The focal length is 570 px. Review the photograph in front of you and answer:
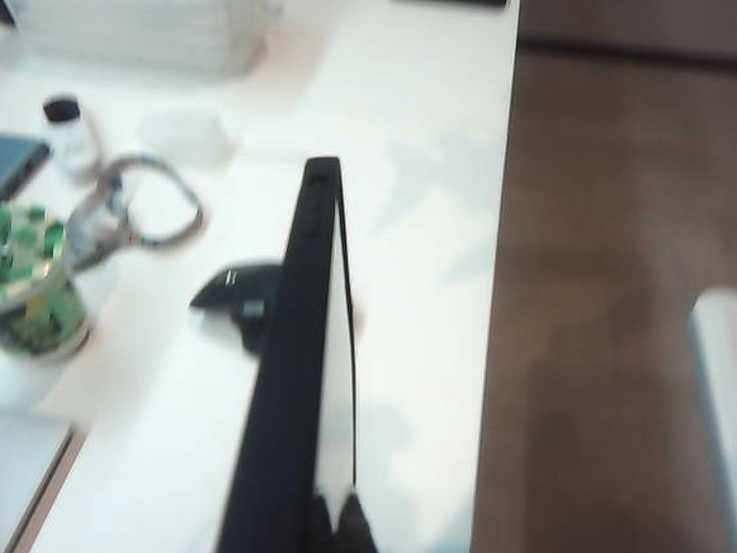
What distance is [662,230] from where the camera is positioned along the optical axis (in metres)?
1.59

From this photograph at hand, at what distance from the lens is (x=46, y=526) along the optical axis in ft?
1.14

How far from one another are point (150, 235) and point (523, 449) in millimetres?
912

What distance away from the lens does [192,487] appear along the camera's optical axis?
1.199ft

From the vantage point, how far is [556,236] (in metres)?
1.57

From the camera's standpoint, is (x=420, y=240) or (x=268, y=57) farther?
(x=268, y=57)

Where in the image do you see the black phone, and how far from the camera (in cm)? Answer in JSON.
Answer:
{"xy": [302, 377], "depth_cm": 8.5}

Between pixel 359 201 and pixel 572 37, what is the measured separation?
1981 mm

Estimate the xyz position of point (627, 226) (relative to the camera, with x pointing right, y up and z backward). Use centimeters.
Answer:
(71.5, 13.8, -160.0)

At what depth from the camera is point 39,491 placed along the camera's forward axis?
35.8 centimetres

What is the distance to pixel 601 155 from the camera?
181.0cm

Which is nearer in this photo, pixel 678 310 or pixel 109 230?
pixel 109 230

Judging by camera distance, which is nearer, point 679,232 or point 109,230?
point 109,230

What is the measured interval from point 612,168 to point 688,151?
276mm

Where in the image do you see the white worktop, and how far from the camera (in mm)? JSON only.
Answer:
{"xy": [421, 174], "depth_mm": 576}

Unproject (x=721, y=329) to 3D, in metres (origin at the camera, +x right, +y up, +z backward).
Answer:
(0.276, -0.041, -0.453)

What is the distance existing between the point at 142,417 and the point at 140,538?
0.08 m

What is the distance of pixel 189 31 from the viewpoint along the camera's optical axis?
2.113 ft

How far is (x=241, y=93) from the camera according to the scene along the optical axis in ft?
2.19
